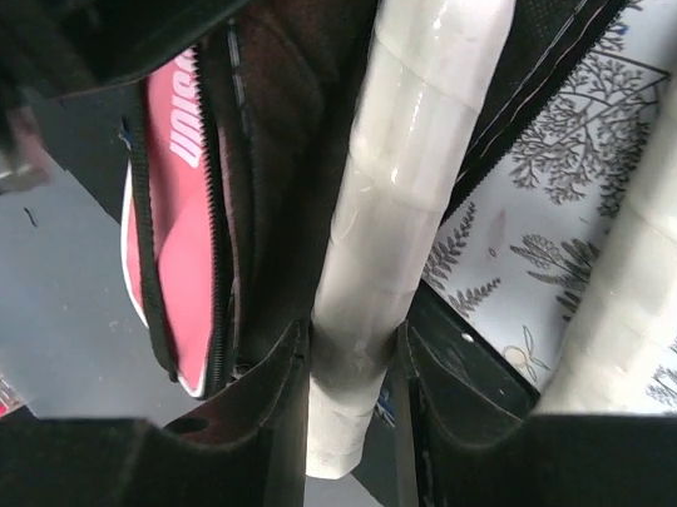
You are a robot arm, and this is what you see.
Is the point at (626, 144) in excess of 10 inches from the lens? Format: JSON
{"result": false}
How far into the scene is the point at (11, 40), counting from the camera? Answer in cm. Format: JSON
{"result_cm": 7.0}
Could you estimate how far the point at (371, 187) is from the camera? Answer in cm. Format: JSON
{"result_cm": 11.5}
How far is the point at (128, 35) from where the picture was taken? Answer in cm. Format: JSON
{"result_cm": 9.0}
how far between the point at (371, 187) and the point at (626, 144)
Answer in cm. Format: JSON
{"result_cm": 7.4}
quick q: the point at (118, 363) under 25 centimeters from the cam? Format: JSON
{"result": false}
